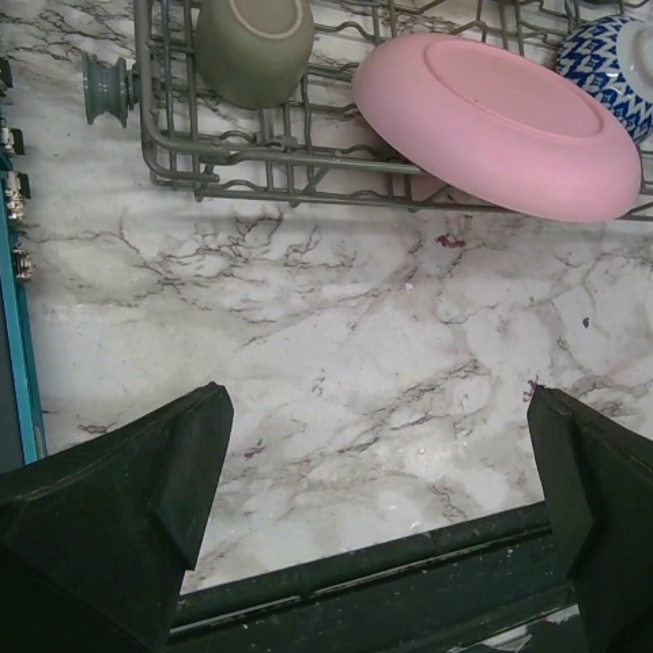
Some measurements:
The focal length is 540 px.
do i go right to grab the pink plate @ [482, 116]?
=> yep
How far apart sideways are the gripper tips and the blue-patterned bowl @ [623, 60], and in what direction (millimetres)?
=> right 181
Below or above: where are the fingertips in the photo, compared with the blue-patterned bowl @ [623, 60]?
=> below
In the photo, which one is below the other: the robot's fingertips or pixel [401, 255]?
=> the robot's fingertips
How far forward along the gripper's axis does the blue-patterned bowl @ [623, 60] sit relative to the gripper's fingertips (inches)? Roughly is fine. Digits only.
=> 14
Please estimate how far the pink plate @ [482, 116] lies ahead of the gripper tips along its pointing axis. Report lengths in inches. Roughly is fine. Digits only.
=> 7
